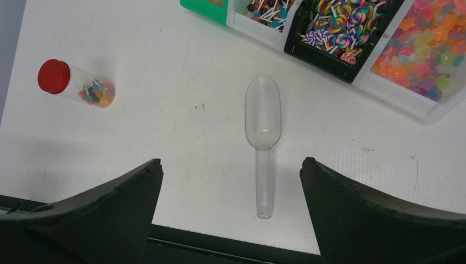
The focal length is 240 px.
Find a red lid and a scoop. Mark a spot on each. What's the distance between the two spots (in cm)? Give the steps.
Red lid: pixel (54, 76), depth ~ 42.8 cm
Scoop: pixel (262, 106), depth ~ 41.3 cm
Gap across the image ~ 38.3 cm
Depth gap = 42.8 - 41.3 = 1.5 cm
Distance = sqrt(gap across the image**2 + depth gap**2) = sqrt(38.3**2 + 1.5**2) = 38.3 cm
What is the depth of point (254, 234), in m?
0.40
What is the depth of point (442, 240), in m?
0.05
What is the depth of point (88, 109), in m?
0.56
